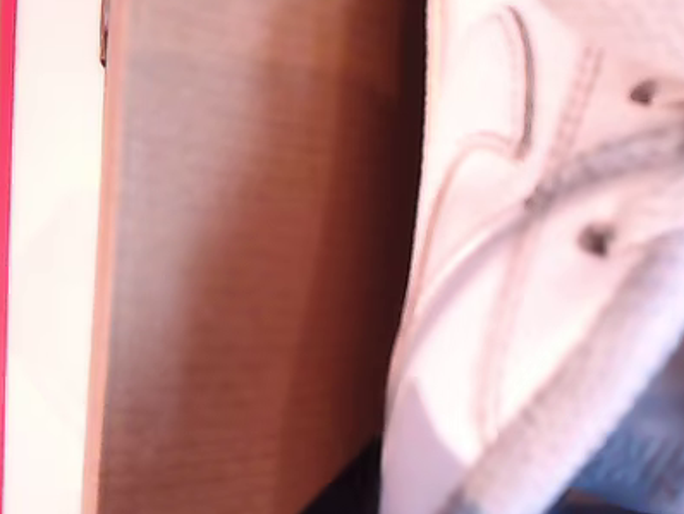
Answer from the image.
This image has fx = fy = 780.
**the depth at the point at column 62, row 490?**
approx. 33.6 cm

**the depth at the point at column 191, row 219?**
approx. 14.3 cm

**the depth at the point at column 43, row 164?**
approx. 33.2 cm

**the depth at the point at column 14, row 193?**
approx. 33.2 cm

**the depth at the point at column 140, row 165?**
approx. 13.8 cm

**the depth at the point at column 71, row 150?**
approx. 33.3 cm

